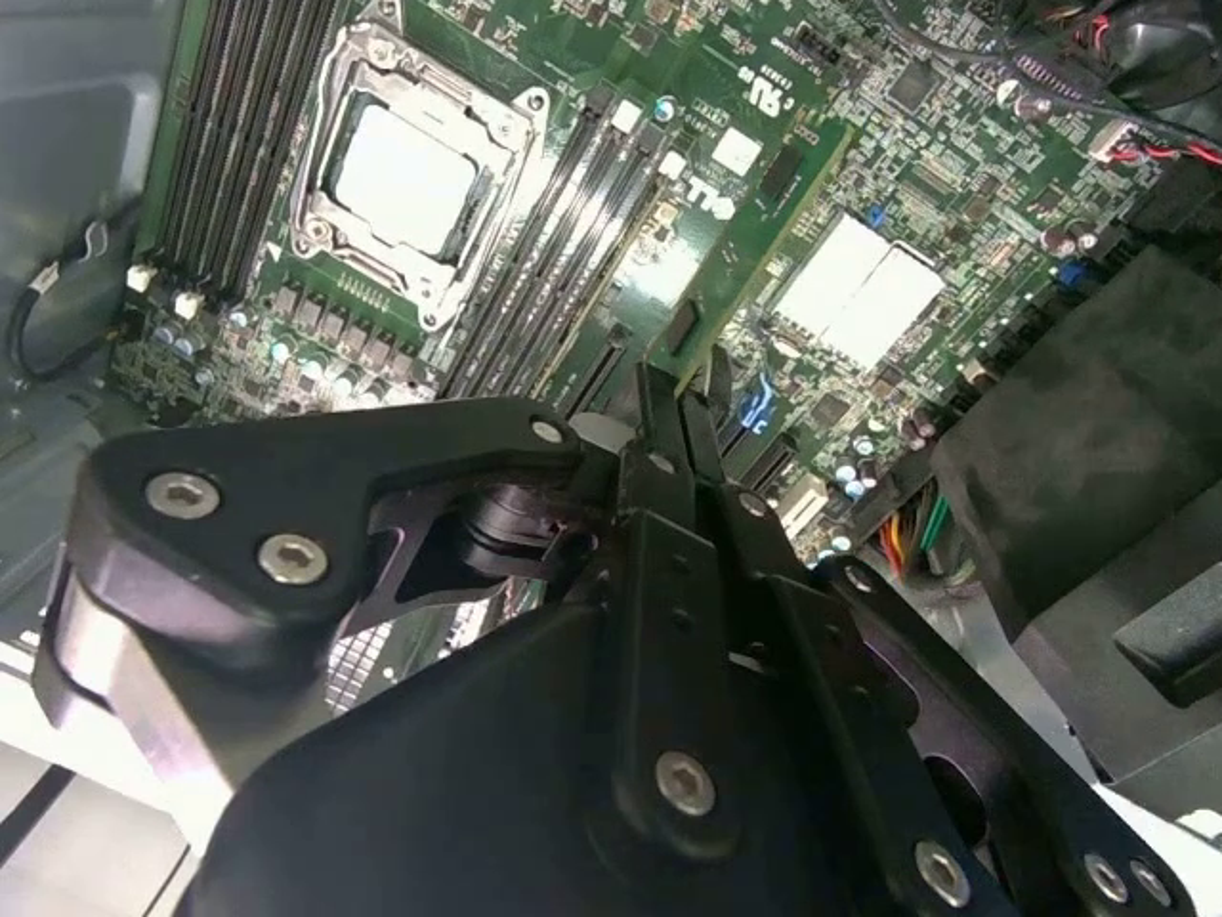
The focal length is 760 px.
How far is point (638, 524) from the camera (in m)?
0.10
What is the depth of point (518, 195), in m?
0.27
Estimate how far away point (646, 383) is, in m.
0.15
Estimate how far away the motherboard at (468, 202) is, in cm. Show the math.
Actual size ≈ 32.4 cm
Edges: (158, 139), (1018, 316)
Size in the image = sqrt((1018 - 158)^2 + (316 - 139)^2) = 878 px
Depth = focal length * actual size / size in the image = 760 * 32.4 / 878 = 28.0 cm
